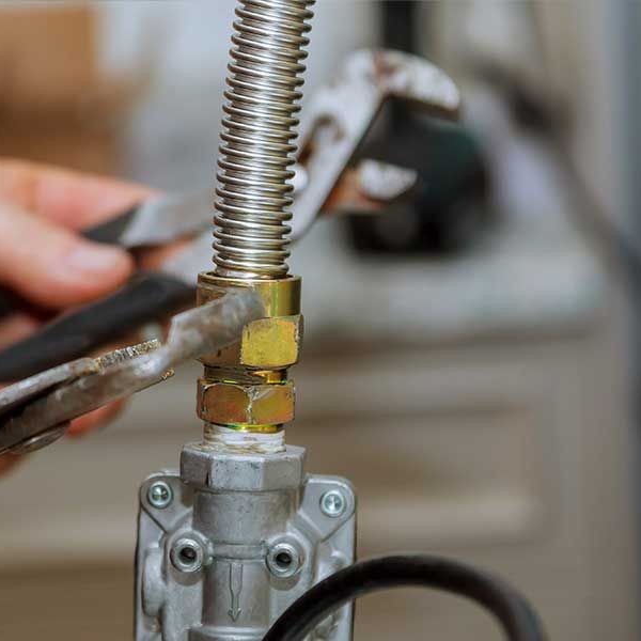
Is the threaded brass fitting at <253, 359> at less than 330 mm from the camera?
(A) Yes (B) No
B

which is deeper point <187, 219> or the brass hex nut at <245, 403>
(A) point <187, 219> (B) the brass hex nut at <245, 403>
A

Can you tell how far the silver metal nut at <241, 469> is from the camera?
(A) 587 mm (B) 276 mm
A

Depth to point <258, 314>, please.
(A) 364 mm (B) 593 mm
B

